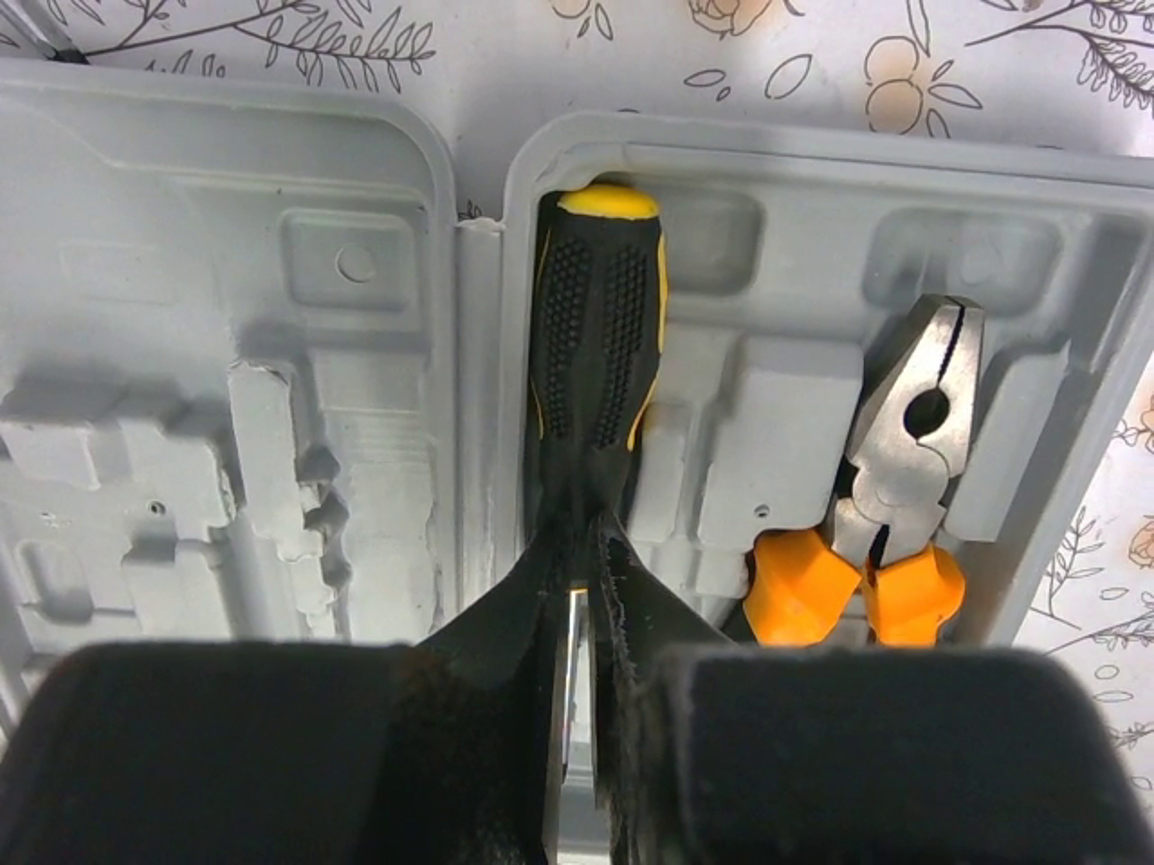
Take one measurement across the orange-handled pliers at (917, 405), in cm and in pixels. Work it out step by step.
Physical size: about 6.9 cm
Edge pixels: (847, 603), (956, 298)
Size in the image = sqrt((956 - 847)^2 + (603 - 298)^2) = 324 px
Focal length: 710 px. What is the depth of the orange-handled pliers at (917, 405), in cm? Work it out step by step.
Depth = focal length * physical size / size in the image = 710 * 6.9 / 324 = 15.1 cm
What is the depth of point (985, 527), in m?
0.16
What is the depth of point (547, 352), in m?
0.13
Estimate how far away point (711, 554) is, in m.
0.17
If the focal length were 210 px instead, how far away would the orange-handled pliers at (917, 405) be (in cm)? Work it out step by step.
Depth = focal length * physical size / size in the image = 210 * 6.9 / 324 = 4.5 cm
